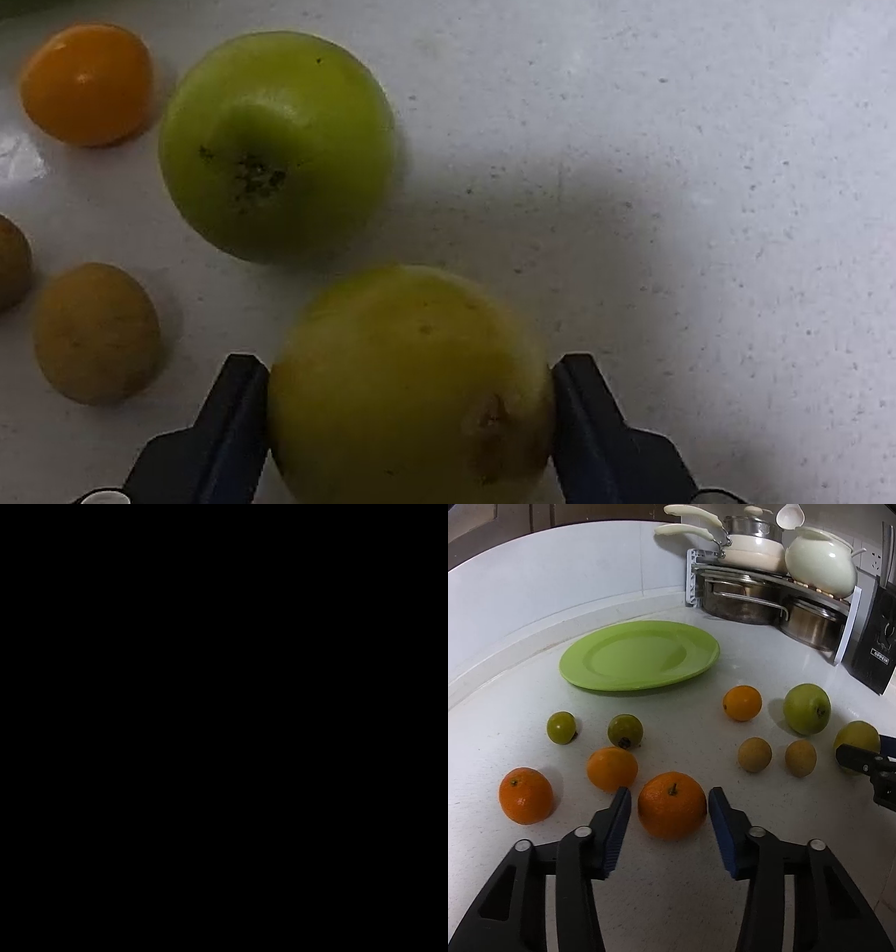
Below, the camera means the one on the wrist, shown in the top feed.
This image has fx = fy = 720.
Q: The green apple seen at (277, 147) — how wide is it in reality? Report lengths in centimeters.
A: 4.8 cm
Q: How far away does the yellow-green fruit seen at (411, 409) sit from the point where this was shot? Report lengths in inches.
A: 3.8 in
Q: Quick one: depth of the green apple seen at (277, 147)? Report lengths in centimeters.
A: 13.3 cm
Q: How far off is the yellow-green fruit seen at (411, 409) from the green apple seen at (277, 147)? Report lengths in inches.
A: 2.3 in
